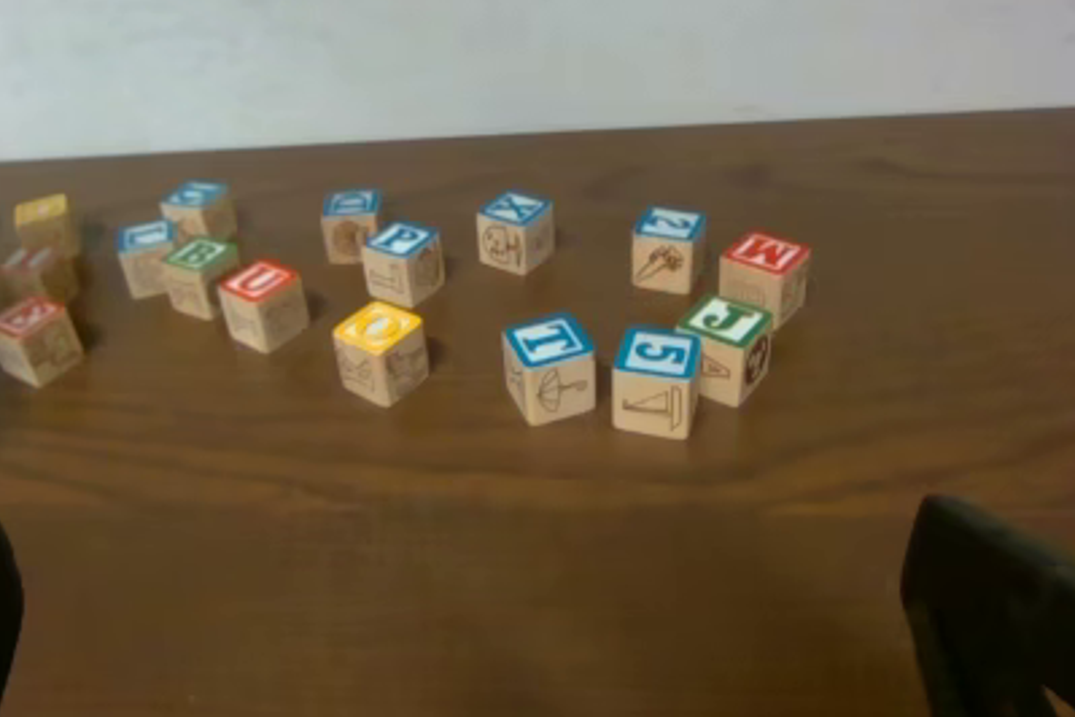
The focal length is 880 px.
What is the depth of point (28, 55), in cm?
63.4
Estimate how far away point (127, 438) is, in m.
0.380
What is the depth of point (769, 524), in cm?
30.1
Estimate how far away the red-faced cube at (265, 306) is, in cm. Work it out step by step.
True size ~ 4.1 cm
Edges: (252, 266), (278, 345)
Apparent size = sqrt((278 - 252)**2 + (345 - 266)**2) = 83 px
Depth = focal length * true size / apparent size = 880 * 4.1 / 83 = 43.5 cm
